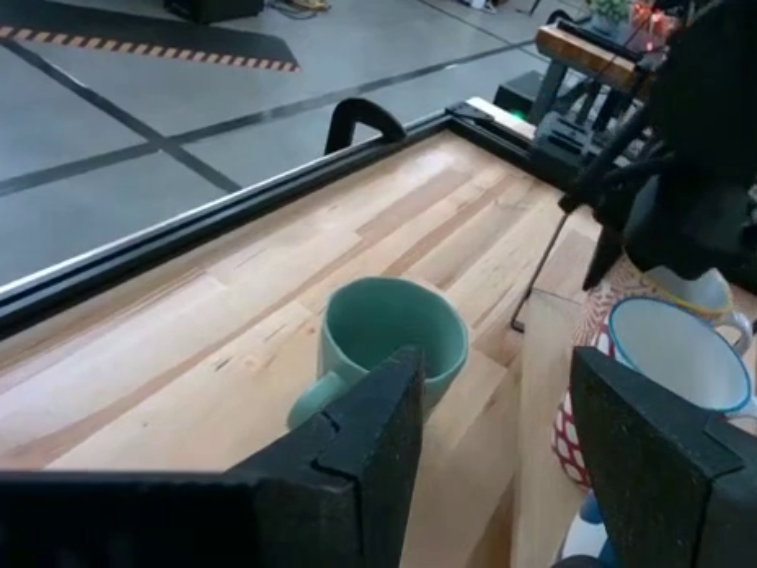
Input: Which way across the photo must the teal-green mug at (385, 314) be dragged so that it reaches the handle at (756, 412)? Answer right or left.
Output: Right
Input: Would the gripper fingertips undershoot the handle at (756, 412) given a forward move of 30 cm? Return a boolean.
Output: False
Input: With the teal-green mug at (385, 314) as the reference, is the handle at (756, 412) down or up on screen?
Output: Down
Input: Hey, if I nudge the gripper 30 cm forward, are the fingertips going to end up past the teal-green mug at (385, 314)? Return a boolean.
Output: True
